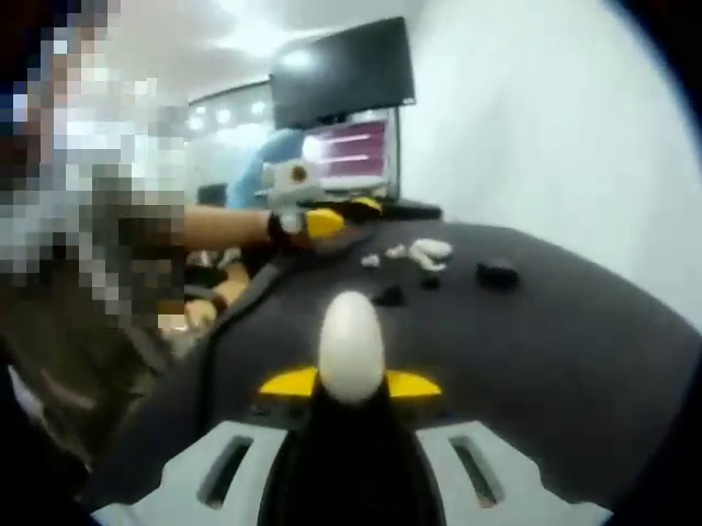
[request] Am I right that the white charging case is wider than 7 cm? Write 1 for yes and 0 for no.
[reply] 0
